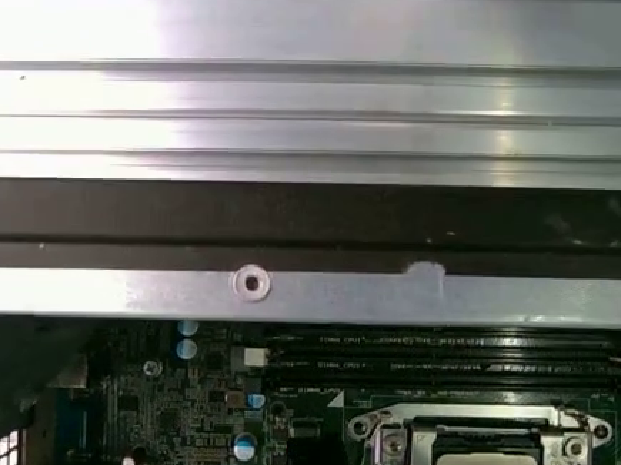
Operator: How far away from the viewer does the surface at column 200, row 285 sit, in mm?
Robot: 75 mm
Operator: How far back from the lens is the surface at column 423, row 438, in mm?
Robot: 214 mm
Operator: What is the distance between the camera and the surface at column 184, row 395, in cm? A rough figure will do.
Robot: 22 cm
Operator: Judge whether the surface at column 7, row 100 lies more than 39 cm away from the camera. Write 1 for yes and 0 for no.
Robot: 0
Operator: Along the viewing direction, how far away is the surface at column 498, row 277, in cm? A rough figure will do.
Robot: 8 cm
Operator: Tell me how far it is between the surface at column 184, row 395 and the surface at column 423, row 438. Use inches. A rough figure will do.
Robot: 4 in
